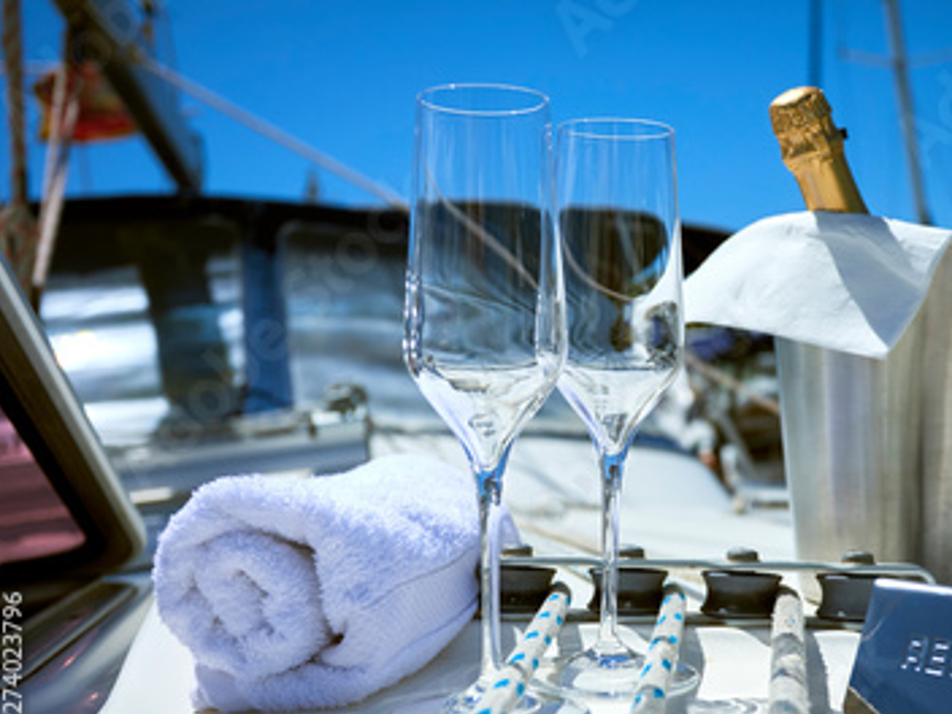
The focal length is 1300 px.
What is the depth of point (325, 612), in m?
0.549
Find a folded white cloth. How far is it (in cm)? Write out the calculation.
Position in the image: (320, 580)
Edge pixels: (169, 626), (512, 526)
Apparent span = √((512 − 169)² + (626 − 526)²) = 357 px
Actual span ≈ 15.2 cm
Distance from the camera = focal length × actual span / apparent span = 1300 × 15.2 / 357 = 55.4 cm
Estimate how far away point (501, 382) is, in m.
0.531
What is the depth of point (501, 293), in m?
0.531
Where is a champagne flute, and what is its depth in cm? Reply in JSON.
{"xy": [482, 328], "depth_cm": 53.0}
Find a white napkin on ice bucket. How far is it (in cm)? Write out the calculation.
Position in the image: (820, 279)
Edge pixels: (685, 290), (934, 271)
Apparent span = √((934 − 685)² + (290 − 271)²) = 250 px
Actual span ≈ 13.2 cm
Distance from the camera = focal length × actual span / apparent span = 1300 × 13.2 / 250 = 68.6 cm
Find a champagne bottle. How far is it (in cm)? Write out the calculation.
Position in the image: (815, 152)
Edge pixels: (788, 90), (842, 212)
Apparent span = √((842 − 788)² + (212 − 90)²) = 133 px
Actual span ≈ 7.1 cm
Distance from the camera = focal length × actual span / apparent span = 1300 × 7.1 / 133 = 69.4 cm
